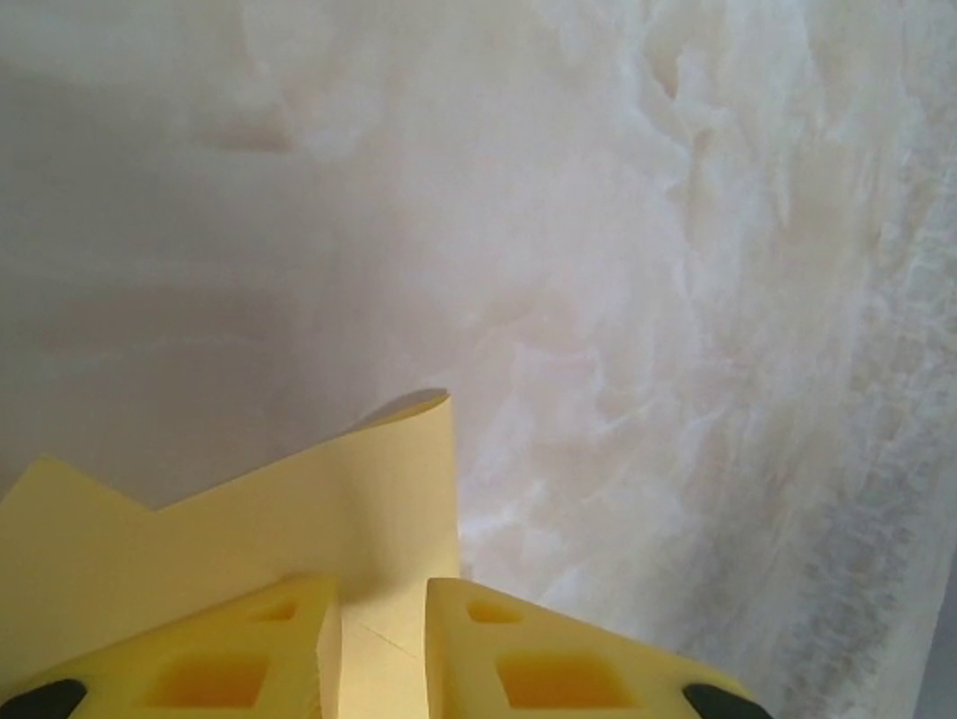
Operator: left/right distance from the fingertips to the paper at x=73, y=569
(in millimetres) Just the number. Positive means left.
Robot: 30
